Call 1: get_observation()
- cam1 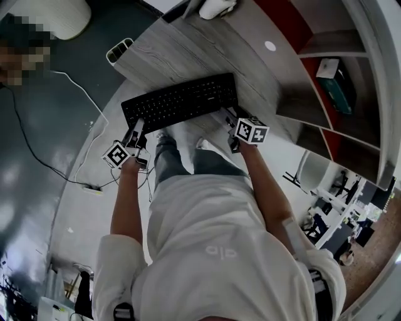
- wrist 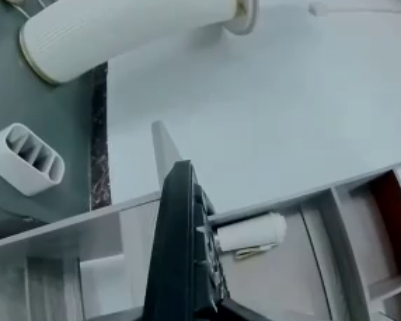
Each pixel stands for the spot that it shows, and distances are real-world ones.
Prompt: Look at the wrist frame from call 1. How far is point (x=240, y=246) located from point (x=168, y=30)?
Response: 736 millimetres

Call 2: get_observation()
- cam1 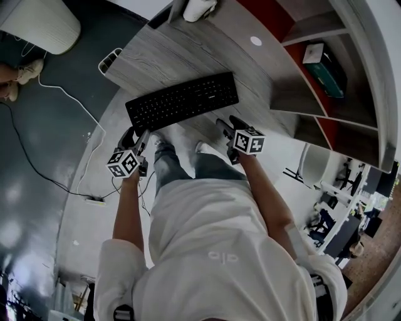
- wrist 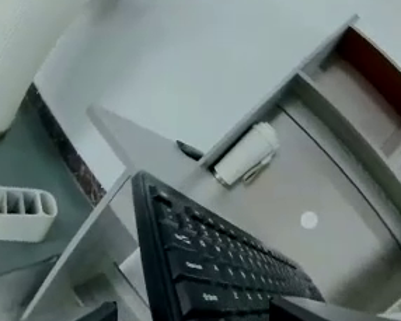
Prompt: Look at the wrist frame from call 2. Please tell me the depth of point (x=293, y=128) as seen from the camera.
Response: 593 millimetres

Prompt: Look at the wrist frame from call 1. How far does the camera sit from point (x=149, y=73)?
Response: 998 millimetres

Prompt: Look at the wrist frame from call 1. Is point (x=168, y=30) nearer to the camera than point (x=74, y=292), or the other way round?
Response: point (x=74, y=292)

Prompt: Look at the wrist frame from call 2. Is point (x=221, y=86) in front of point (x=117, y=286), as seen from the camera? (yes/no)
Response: no

